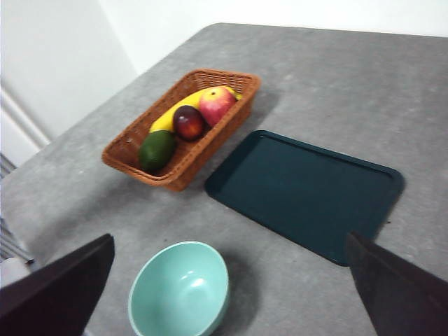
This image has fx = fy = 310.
- Could you estimate how far the dark maroon fruit at (x=187, y=122) is from the camera, in centimeters? Roughly is fine. Spell it out.
- fifty-seven centimetres
- 3 centimetres: is the red-orange fruit at (x=217, y=106) wider than that?
- yes
- how far is the banana at (x=171, y=115) from the dark maroon fruit at (x=187, y=122) in real life
I need it in centimeters. Roughly is fine. Spell it out.
- six centimetres
- Could you figure out which of the red-orange fruit at (x=217, y=106) and the flat dark tray is farther away?
- the red-orange fruit
